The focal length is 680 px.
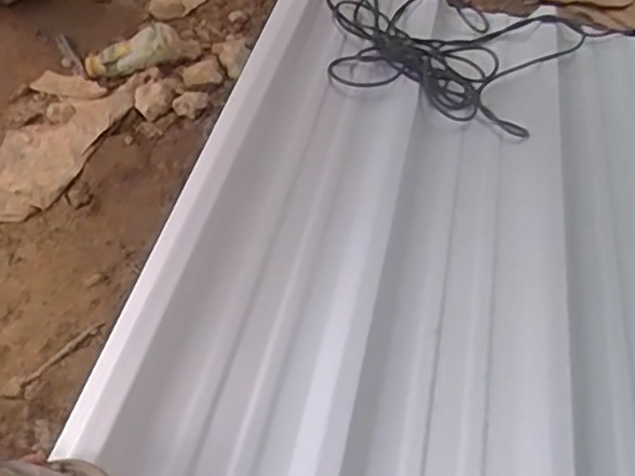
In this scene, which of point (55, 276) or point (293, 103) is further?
point (293, 103)

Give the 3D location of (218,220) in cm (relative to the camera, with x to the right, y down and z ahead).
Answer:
(-18.9, -3.3, 131.3)

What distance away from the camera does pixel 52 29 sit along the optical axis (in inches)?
54.42

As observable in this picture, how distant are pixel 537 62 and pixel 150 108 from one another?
0.744m

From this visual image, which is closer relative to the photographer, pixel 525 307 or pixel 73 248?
pixel 525 307

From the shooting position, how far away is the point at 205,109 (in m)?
1.265

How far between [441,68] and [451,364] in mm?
596

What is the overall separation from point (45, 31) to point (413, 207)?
0.845m

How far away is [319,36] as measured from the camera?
4.500 ft

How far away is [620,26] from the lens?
156.1cm

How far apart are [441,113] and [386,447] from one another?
2.009 feet

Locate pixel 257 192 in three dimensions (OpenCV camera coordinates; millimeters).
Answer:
(-114, -86, 1296)

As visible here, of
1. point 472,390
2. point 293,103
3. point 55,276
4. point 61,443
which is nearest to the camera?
point 61,443

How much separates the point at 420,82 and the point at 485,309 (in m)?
0.508

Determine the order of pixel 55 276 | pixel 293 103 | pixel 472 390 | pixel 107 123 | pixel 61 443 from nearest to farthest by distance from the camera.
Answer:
pixel 61 443, pixel 472 390, pixel 55 276, pixel 107 123, pixel 293 103

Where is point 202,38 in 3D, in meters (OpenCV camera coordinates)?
(-0.240, -0.417, 1.418)

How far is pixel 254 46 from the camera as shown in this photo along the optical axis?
4.750 ft

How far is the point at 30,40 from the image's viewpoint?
4.464ft

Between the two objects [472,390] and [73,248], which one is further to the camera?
[73,248]

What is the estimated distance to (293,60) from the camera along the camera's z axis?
4.534ft

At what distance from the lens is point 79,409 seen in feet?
2.840

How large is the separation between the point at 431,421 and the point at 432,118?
563 mm

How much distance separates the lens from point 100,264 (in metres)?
1.023
